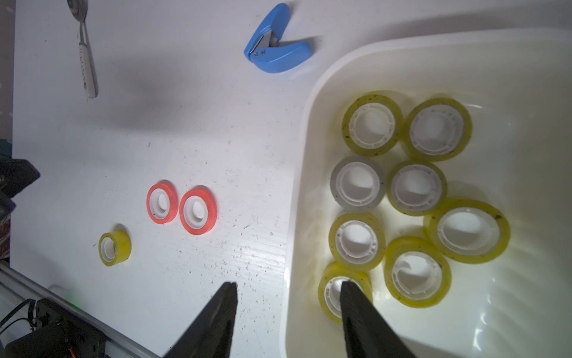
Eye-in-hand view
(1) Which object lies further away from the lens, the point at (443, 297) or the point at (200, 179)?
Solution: point at (200, 179)
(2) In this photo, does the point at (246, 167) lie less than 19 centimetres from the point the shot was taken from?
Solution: No
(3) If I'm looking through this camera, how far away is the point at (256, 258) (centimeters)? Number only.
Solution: 23.2
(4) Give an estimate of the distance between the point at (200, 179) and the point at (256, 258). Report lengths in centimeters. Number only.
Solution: 11.6
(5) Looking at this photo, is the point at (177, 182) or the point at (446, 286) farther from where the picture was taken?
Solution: point at (177, 182)
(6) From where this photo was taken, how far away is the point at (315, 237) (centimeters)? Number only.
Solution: 19.4
